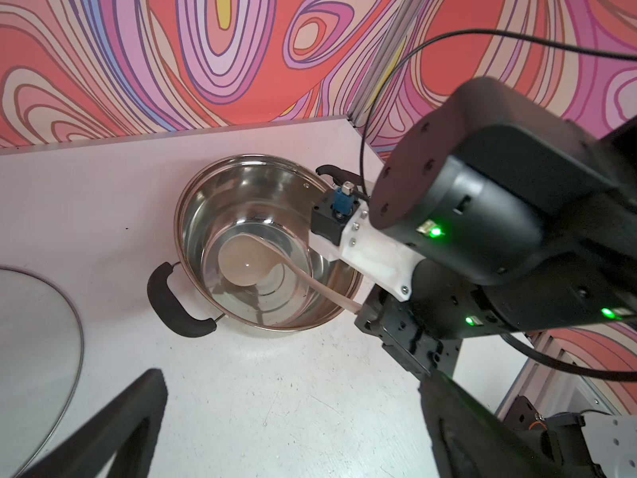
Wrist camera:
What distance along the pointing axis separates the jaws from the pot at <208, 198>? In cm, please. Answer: 30.4 centimetres.
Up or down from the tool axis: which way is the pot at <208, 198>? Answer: Down.
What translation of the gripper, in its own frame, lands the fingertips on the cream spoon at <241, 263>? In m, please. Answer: Left: 0.076 metres / down: 0.121 metres / forward: 0.265 metres.
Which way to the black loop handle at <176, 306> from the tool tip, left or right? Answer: Left.
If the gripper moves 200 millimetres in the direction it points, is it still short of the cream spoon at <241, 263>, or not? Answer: Yep.
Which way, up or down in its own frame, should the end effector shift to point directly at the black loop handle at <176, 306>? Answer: Down.
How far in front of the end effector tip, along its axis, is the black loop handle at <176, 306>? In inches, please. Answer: 5.7 inches.
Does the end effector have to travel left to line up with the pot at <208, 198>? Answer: Yep.
